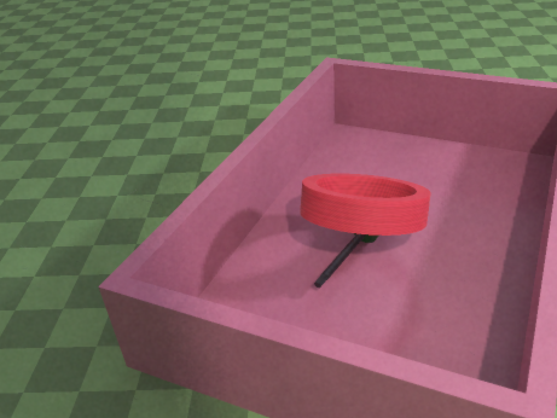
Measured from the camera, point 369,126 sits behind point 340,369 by 34 cm.
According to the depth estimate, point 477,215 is 50 cm from the camera.
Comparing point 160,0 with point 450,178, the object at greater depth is point 160,0.
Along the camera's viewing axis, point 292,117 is 54 cm out.
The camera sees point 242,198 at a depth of 48 cm.
